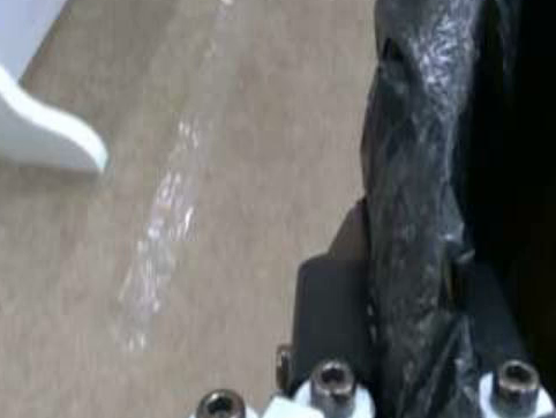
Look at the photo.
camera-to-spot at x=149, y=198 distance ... 0.691 m
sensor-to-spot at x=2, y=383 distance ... 0.571 m
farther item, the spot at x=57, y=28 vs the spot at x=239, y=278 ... the spot at x=57, y=28
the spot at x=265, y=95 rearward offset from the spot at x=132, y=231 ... 0.117 m
